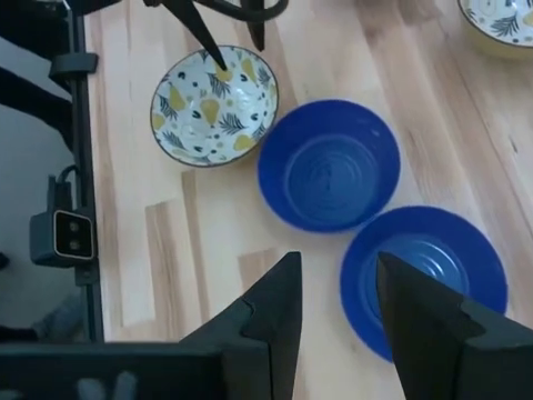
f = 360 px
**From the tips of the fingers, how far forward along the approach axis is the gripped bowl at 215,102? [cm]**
Something like 28.3 centimeters.

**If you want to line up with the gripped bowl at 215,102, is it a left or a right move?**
Left, no doubt.

